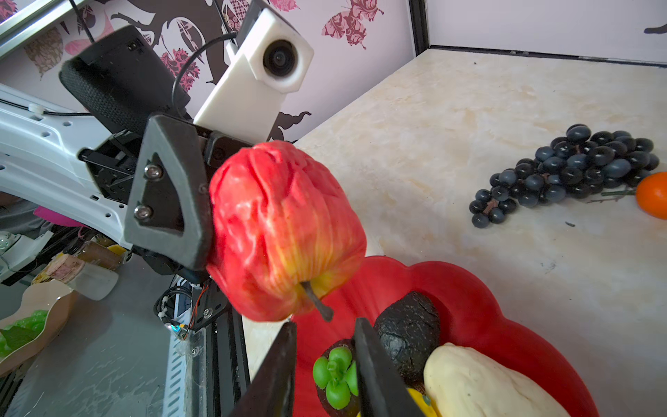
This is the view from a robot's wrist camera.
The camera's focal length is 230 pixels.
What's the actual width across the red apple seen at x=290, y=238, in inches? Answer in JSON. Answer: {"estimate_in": 2.4}
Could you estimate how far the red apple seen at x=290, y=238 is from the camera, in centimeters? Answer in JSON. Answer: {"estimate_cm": 7.3}
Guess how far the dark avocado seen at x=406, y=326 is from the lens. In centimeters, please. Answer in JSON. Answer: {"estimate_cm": 21.4}
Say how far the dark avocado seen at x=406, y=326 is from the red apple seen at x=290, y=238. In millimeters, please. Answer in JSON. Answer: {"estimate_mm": 192}
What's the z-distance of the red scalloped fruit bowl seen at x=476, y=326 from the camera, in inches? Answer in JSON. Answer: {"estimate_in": 8.5}
